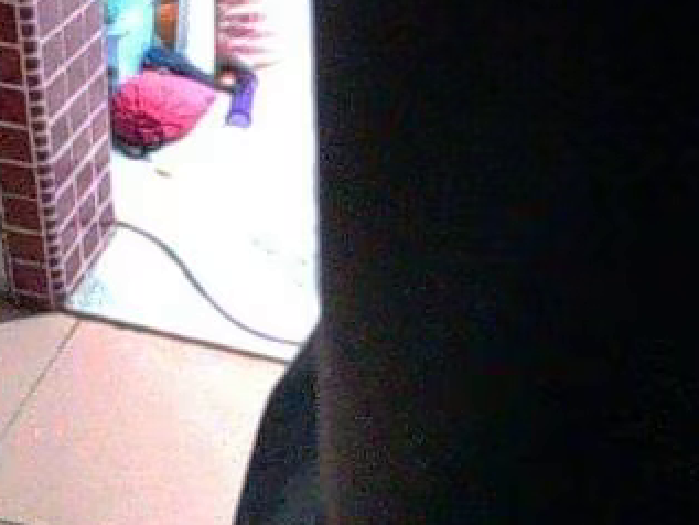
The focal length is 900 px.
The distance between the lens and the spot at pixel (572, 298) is 0.06 m.
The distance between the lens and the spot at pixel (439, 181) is 0.06 m.
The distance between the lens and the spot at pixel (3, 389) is 1.09 m.
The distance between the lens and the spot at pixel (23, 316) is 1.17 m.
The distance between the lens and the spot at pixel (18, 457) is 1.03 m.
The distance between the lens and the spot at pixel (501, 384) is 0.07 m.
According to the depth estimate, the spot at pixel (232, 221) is 1.36 m from the camera.
